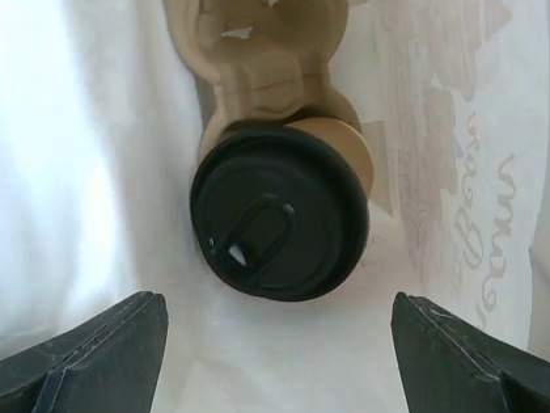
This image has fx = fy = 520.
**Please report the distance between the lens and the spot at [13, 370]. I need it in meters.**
About 0.086 m

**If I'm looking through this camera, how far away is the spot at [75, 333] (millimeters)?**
About 106 mm

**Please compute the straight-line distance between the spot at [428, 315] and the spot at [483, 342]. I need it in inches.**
About 0.9 in

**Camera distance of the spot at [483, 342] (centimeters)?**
About 10.1 cm

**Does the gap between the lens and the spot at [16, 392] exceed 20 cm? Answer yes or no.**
No

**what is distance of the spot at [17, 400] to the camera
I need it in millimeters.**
About 71 mm

